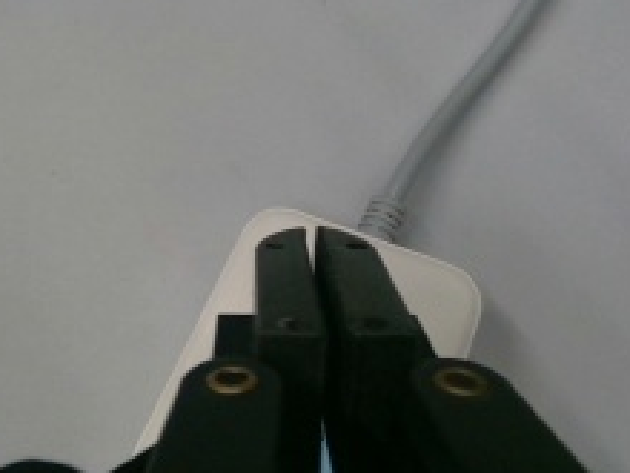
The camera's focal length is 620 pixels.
farther object (the strip at x=442, y=302 | the surface at x=253, y=64): The surface at x=253, y=64
the surface at x=61, y=351 range from camera: 19.9 cm
the surface at x=156, y=124 depth value: 23.2 cm
point-to-point distance the surface at x=253, y=64–the strip at x=442, y=302: 12.4 cm
